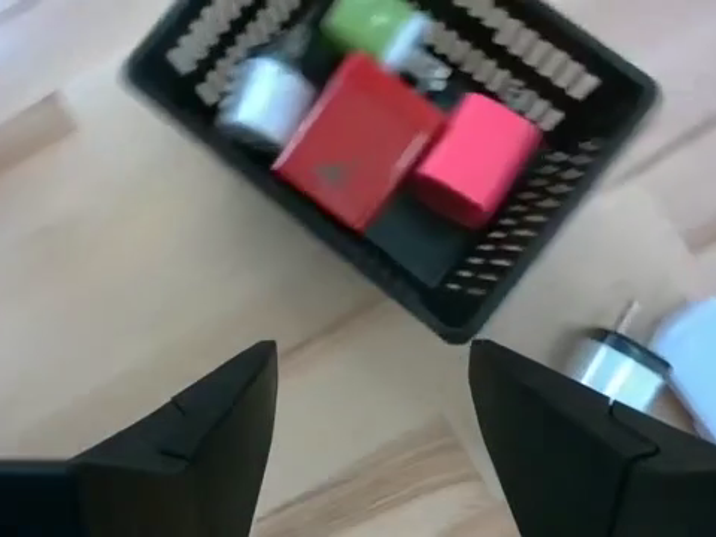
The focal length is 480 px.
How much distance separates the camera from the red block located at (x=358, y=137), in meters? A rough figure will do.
0.19
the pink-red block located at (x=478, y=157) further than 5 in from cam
yes
